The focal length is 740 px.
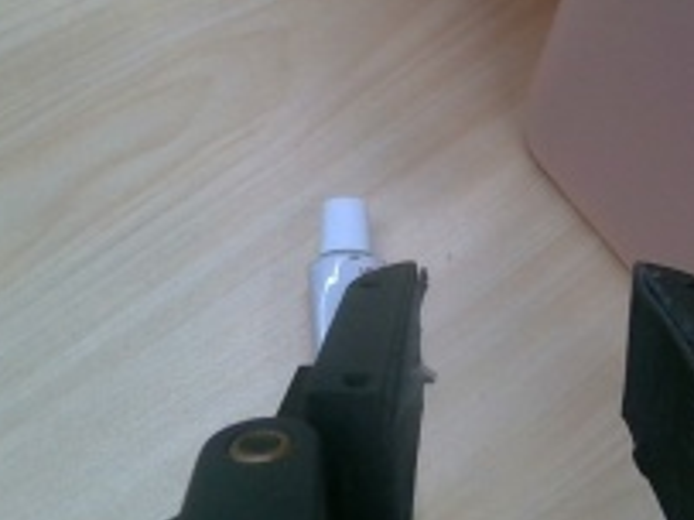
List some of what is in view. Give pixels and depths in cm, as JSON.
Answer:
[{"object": "small white tube", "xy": [340, 258], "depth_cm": 20.8}]

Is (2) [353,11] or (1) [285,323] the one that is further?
(2) [353,11]

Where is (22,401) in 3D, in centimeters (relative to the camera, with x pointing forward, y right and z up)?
(20.4, -8.3, -3.7)

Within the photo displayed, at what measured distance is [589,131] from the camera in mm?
188

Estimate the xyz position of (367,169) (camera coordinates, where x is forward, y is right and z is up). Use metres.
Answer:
(0.226, 0.007, 0.027)

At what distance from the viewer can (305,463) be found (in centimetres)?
6.8

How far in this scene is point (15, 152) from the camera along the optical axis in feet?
0.742

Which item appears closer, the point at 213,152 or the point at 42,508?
the point at 42,508

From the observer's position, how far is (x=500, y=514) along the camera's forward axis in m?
0.195

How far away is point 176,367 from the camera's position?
8.15 inches

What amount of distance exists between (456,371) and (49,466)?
0.356 ft

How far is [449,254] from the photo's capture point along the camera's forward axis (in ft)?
0.715

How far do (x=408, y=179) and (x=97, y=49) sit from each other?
10.2 cm

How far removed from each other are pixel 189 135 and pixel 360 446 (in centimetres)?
17.1

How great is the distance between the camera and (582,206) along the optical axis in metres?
0.214

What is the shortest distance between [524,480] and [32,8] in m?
0.203

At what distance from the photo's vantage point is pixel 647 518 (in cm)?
19.4
